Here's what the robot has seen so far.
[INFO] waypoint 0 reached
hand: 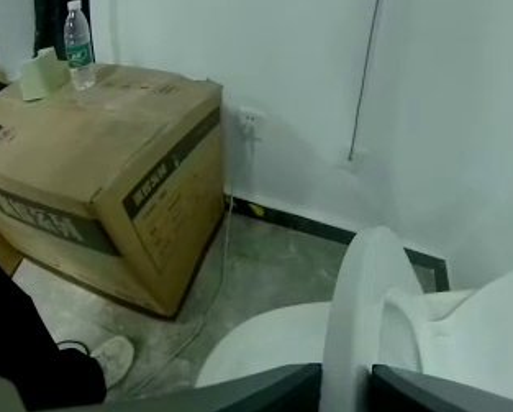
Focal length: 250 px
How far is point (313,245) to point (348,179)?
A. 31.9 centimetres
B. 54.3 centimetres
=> A. 31.9 centimetres
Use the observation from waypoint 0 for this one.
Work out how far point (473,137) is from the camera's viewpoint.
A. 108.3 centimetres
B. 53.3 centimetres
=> B. 53.3 centimetres
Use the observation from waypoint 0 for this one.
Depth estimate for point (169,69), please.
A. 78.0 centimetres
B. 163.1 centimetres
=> A. 78.0 centimetres
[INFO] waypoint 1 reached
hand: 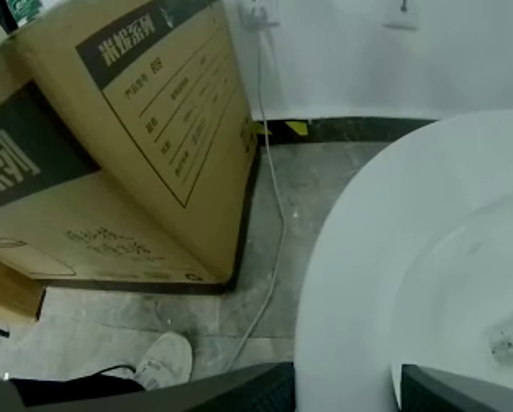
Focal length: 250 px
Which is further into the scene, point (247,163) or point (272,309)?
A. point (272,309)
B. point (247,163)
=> B. point (247,163)
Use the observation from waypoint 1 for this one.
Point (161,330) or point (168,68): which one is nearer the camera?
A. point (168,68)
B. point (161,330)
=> A. point (168,68)
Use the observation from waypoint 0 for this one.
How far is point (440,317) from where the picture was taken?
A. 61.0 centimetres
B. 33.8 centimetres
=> B. 33.8 centimetres
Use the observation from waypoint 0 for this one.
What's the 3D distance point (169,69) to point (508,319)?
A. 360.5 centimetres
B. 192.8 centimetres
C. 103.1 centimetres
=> C. 103.1 centimetres
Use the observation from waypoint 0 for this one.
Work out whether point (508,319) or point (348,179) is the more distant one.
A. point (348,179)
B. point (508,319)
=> A. point (348,179)
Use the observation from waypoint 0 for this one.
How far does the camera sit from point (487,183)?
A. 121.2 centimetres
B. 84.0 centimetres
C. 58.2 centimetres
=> C. 58.2 centimetres
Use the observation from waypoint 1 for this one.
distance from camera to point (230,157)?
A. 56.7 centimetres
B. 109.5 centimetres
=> A. 56.7 centimetres
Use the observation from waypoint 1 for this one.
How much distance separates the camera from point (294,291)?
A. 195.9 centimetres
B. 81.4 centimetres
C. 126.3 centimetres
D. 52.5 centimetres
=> D. 52.5 centimetres
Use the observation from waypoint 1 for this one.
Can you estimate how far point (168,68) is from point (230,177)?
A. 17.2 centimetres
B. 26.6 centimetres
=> B. 26.6 centimetres
